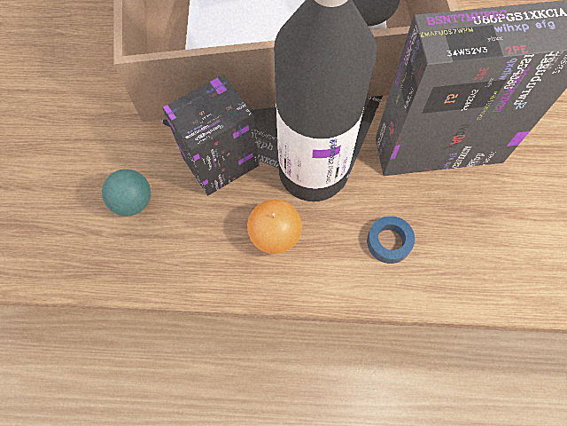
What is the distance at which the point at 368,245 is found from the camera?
609 millimetres

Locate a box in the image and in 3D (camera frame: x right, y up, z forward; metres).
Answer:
(472,86), at (0.179, 0.119, 0.480)

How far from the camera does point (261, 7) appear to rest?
712mm

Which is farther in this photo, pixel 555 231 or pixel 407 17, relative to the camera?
pixel 407 17

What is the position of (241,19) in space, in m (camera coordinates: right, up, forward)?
(-0.059, 0.270, 0.708)

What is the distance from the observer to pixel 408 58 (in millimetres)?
489

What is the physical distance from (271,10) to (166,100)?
200 mm

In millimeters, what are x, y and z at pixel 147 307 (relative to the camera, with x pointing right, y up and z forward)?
(-157, -109, 588)

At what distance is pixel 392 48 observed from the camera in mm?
602

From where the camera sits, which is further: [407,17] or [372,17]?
[407,17]

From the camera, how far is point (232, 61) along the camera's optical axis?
589 millimetres

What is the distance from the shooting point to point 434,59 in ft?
1.45

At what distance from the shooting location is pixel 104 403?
1131 millimetres

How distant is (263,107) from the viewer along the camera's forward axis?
2.244ft

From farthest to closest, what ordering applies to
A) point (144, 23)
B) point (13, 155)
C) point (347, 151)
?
point (144, 23)
point (13, 155)
point (347, 151)

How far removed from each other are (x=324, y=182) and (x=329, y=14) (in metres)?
0.24

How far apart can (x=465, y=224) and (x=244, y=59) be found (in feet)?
1.08

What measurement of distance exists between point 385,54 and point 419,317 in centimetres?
31.2
